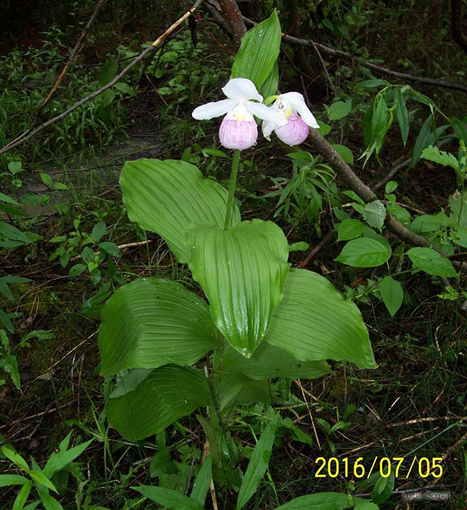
**Question:** How far back from the lens is the orchid stem near (231, 188)?
**Answer:** Roughly 79.5 cm from the viewpoint.

**Question:** What does the showy lady's slipper orchid near (239, 114) measure across?
**Answer:** Best guess: 8.5 cm.

**Question:** How wide is the orchid stem near (231, 188) from the gripper's point of view?
**Answer:** My estimate is 0.6 cm.

**Question:** I'm curious how wide the green pleated leaf near (241, 277) is.
**Answer:** Best guess: 8.1 cm.

**Question:** What's the distance between the white petal near (213, 109) and the orchid stem near (231, 188)?
**Answer:** Best guess: 7.8 cm.

**Question:** Guess the length of the white petal near (213, 109).
**Answer:** Estimated 4.5 cm.

